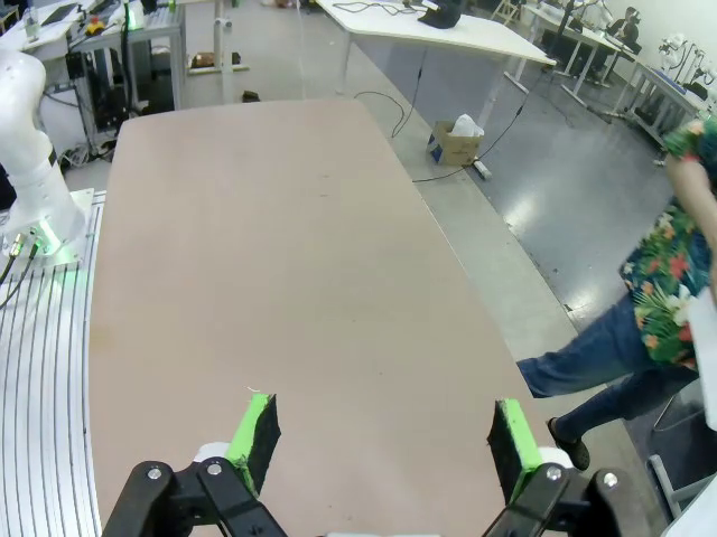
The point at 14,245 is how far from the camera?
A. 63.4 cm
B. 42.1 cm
A
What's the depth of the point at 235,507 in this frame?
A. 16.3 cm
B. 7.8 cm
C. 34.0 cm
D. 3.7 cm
B
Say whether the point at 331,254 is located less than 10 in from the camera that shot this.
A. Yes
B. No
B
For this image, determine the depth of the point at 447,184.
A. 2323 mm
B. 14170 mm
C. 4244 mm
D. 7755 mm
A
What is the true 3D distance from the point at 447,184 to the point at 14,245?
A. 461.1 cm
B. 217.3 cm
B
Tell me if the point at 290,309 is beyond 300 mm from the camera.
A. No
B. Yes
B
